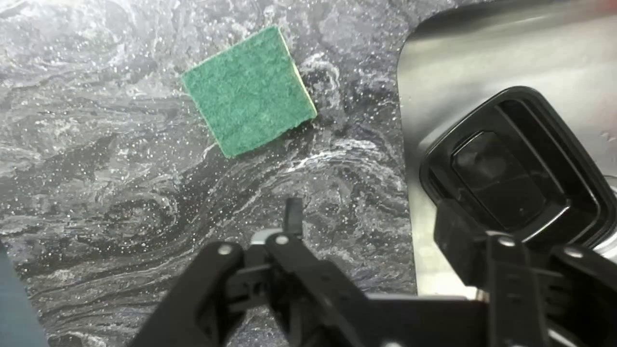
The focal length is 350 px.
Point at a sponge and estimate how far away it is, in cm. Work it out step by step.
Pixel: (248, 91)
Endpoints: (204, 118), (297, 69)
Span in pixels = sqrt((297 - 204)^2 + (118 - 69)^2) = 105 px
True span ≈ 7.7 cm
Distance = focal length * true span / span in pixels = 350 * 7.7 / 105 = 25.7 cm
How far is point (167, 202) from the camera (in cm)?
30.1
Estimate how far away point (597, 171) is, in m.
0.37
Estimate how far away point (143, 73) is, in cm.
26.9
